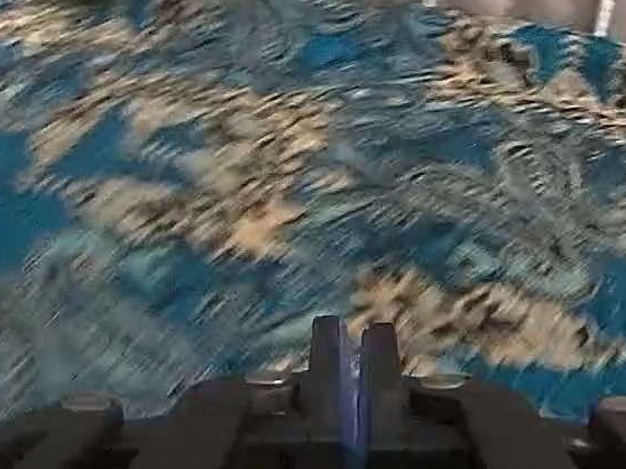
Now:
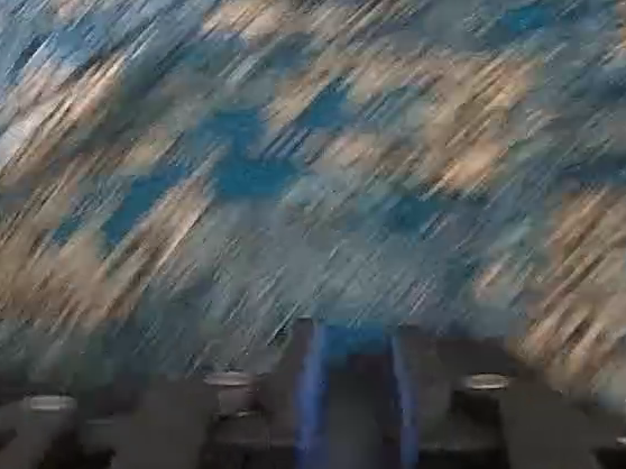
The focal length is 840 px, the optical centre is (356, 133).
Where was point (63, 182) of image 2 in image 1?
out of view
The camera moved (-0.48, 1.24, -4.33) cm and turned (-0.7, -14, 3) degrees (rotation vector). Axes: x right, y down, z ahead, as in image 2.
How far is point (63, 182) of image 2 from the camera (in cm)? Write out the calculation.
Match in image 1: out of view, so can't triangulate
Depth by eye ≈ 33.9 cm
